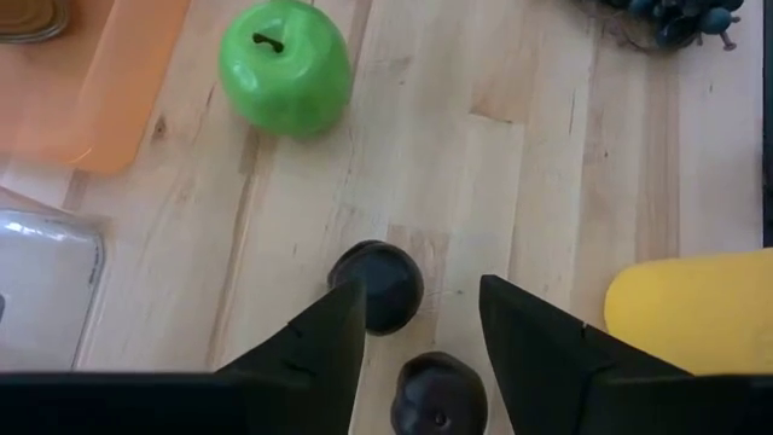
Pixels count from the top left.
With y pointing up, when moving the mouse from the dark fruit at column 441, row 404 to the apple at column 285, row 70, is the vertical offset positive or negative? positive
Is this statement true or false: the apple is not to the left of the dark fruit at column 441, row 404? false
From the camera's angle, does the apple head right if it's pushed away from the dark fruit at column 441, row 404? no
